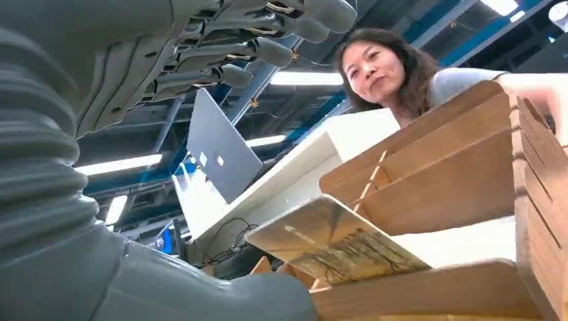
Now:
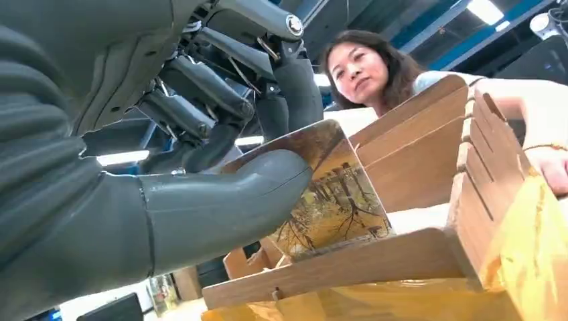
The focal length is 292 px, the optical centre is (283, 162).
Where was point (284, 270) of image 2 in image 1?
[321, 294]
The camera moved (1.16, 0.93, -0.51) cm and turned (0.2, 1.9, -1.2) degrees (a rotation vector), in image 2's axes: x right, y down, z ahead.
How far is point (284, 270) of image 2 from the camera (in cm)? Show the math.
In image 1: (321, 294)
Lens distortion: small
Without the rotation = (321, 294) rotated by (-0.2, -1.9, 1.2) degrees = (308, 295)
Parallax in y = 295 - 270 = 25 px
Pixels from centre = 295 - 162 = 133 px
Depth = (focal length × move down - pixels from centre × move ahead) / parallax = (292 × 0.93 - 133 × (-0.51)) / 25 = (271.56 - (-67.83)) / 25 = 339.39 / 25 = 13.6 cm
